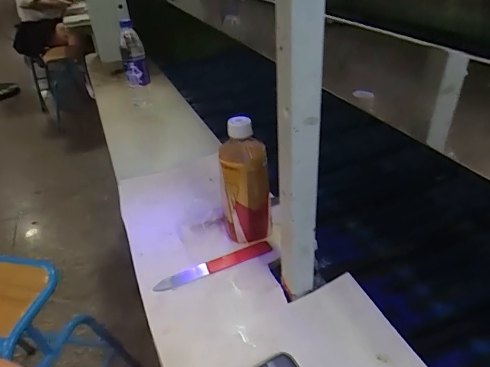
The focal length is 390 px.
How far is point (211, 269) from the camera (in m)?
0.54
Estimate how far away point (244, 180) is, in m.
0.52
